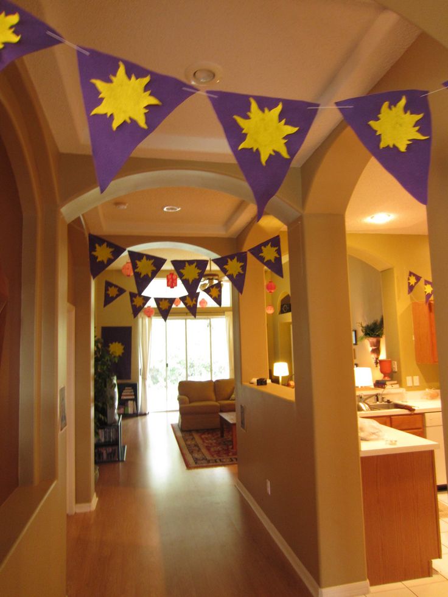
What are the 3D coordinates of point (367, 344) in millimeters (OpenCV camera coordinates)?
(2195, 708, 6641)

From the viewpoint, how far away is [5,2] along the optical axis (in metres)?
1.10

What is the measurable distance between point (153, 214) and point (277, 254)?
1.39 m

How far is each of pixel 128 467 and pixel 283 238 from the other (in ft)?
11.6

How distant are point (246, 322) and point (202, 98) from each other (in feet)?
9.40

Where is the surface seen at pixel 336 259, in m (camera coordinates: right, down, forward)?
(0.78, -0.27, 3.00)

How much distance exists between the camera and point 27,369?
239 cm

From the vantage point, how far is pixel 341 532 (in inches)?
108

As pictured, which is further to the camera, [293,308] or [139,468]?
[139,468]

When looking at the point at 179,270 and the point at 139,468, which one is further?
the point at 139,468

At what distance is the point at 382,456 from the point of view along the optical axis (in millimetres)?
2924

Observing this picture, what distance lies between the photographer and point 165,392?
10.2 meters

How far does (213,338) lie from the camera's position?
1061 cm

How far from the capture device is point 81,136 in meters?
2.54

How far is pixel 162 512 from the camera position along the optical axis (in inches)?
163

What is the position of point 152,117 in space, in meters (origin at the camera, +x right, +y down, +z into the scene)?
(-0.21, -0.54, 1.29)

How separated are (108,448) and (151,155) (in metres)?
4.33

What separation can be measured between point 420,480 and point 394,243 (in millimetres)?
3146

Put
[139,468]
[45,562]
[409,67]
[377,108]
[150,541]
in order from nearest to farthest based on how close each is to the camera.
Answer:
[377,108]
[409,67]
[45,562]
[150,541]
[139,468]

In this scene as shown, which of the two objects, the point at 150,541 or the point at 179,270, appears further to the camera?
the point at 179,270

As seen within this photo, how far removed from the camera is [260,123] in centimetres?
142

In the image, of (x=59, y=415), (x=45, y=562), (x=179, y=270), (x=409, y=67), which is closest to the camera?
(x=409, y=67)

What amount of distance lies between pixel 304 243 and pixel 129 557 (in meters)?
2.66
